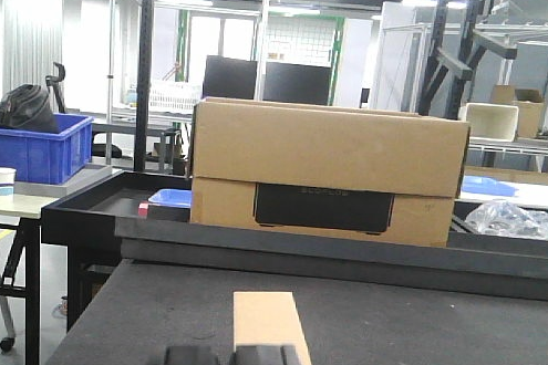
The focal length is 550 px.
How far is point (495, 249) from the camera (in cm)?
109.3
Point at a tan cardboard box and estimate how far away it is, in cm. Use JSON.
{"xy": [405, 157], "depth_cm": 95.4}
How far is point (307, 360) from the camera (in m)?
0.553
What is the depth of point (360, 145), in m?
0.949
